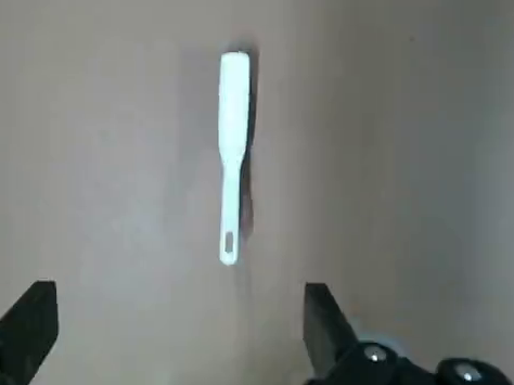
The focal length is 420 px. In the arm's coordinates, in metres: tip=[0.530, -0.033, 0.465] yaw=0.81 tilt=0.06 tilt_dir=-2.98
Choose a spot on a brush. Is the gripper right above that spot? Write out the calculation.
Brush: at (231, 153)
Where the gripper would land: (221, 159)
Error right in the image ≈ 0.016 m
Error up in the image ≈ 0.015 m
Image right, in the arm's axes = (cos(yaw), sin(yaw)) = (cos(0.81), sin(0.81)) = (0.689, 0.724)
Image up, in the arm's axes = (-sin(yaw), cos(yaw)) = (-0.724, 0.689)
Move = error right × image right + error up × image up = 0.016 × (0.689, 0.724) + 0.015 × (-0.724, 0.689) = (0.000, 0.022) m
New position = tip + move = (0.530, -0.033) + (0.000, 0.022) = (0.530, -0.011) m
Distance to move = √(0.000² + 0.022²) = 0.022 m
Lined up (within 0.02 m)? 0.022 ≥ 0.02, so no
